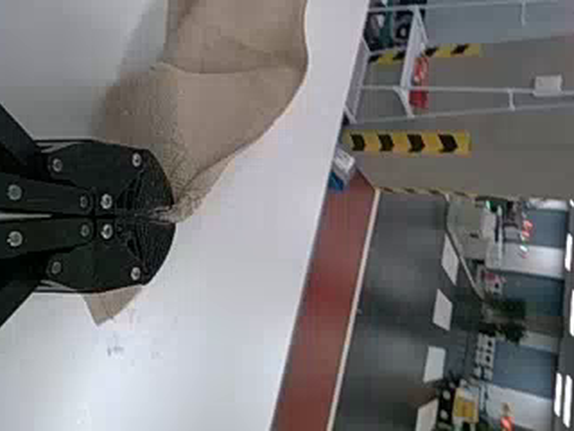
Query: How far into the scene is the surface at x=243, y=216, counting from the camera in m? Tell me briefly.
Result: Looks like 0.497 m.
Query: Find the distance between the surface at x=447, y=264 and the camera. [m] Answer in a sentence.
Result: The depth is 6.952 m.
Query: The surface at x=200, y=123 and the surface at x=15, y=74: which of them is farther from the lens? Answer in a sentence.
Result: The surface at x=200, y=123 is farther.
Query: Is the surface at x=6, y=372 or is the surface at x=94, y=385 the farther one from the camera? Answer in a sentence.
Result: The more distant is the surface at x=94, y=385.
